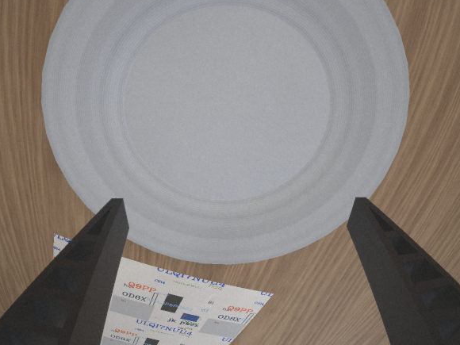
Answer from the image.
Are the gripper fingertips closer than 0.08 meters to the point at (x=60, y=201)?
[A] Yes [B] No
B
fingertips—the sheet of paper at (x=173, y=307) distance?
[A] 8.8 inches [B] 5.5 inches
A
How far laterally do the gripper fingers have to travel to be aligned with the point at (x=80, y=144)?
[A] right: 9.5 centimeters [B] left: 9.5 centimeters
B
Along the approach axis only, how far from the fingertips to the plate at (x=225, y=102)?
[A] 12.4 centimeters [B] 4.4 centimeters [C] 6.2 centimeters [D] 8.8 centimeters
D
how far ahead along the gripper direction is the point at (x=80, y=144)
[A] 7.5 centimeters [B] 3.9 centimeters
A
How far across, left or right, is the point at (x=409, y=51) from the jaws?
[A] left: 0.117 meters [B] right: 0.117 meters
B
